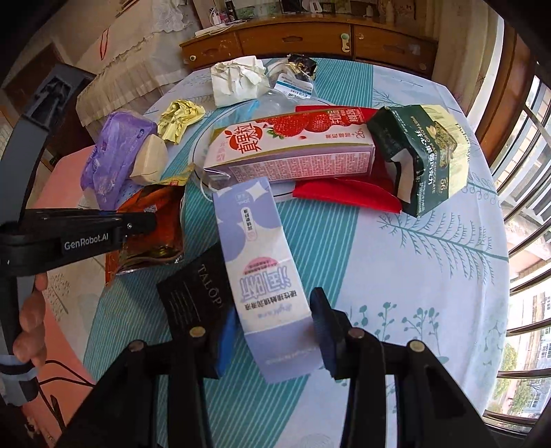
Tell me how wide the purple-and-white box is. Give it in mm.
35 mm
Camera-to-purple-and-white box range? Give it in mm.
107 mm
